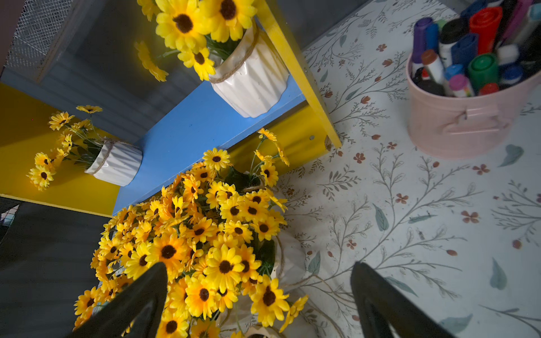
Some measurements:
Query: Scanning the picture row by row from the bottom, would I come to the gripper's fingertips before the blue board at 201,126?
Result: yes
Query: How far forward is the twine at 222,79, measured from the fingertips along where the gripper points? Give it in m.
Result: 0.174 meters
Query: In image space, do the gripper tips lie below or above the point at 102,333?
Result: above
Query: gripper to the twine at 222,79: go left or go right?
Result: left
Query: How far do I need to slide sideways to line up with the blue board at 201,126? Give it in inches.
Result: left: 4.5 inches
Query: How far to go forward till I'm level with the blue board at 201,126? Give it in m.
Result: 0.281 meters
